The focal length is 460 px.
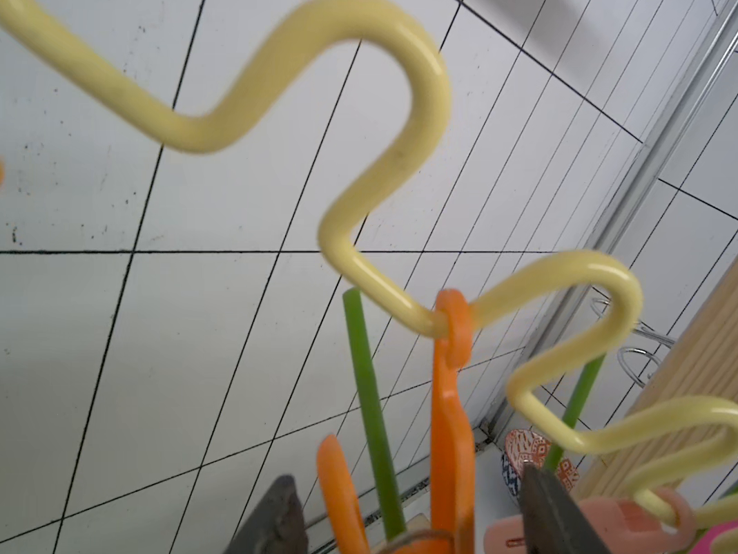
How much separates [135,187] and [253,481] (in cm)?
27.0

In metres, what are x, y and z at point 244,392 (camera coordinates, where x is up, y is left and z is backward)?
(-0.070, 0.081, -0.323)

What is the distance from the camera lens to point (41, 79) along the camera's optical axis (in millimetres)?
156

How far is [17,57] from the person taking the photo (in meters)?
0.15

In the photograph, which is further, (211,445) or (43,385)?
(211,445)

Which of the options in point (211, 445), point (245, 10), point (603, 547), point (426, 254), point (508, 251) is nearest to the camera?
point (603, 547)

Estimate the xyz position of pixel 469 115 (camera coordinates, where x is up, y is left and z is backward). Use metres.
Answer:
(0.105, -0.070, -0.307)

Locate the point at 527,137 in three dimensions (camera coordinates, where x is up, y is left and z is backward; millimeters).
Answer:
(111, -135, -374)

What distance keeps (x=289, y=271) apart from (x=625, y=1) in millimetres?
338

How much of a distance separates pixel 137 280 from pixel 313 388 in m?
0.18

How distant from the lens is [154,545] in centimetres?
35.1

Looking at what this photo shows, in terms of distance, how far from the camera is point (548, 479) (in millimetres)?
91

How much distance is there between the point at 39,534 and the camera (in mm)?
276

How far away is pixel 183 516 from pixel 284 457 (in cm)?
8.1

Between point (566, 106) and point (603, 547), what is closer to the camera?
point (603, 547)

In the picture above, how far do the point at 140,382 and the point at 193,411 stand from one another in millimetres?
49

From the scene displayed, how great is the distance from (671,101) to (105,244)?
0.61 metres

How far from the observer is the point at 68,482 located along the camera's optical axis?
0.881ft

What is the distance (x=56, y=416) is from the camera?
9.43 inches

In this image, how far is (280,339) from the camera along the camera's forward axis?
12.50 inches

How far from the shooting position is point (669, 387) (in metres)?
0.29

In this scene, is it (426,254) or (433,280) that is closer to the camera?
(426,254)

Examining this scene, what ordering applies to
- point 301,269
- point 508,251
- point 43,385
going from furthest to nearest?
point 508,251, point 301,269, point 43,385
